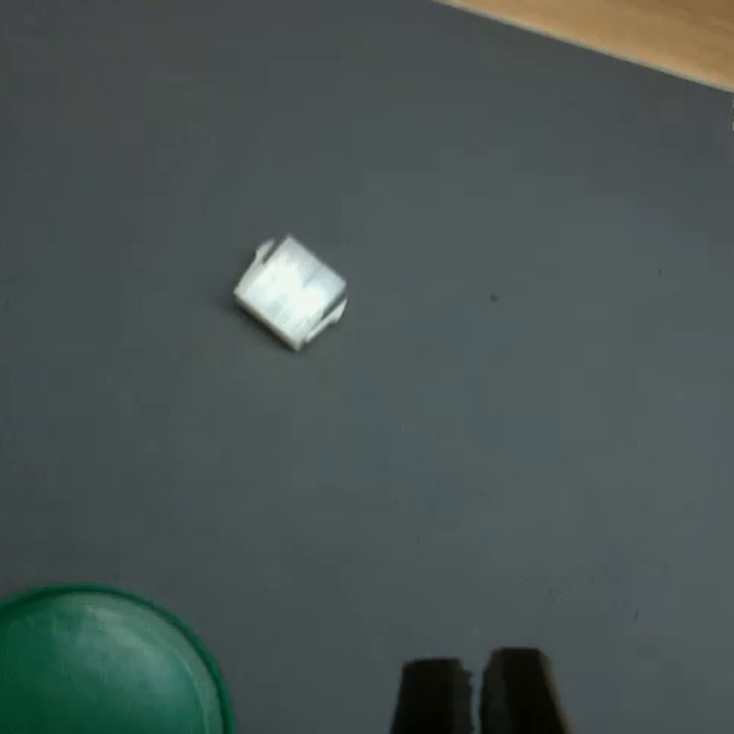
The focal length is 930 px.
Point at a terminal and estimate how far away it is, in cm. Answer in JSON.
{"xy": [292, 291], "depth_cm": 27.6}
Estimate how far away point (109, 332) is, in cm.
27.6
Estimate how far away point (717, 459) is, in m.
0.301
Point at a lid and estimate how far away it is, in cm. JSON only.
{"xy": [81, 665], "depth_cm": 25.3}
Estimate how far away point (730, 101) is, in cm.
33.1
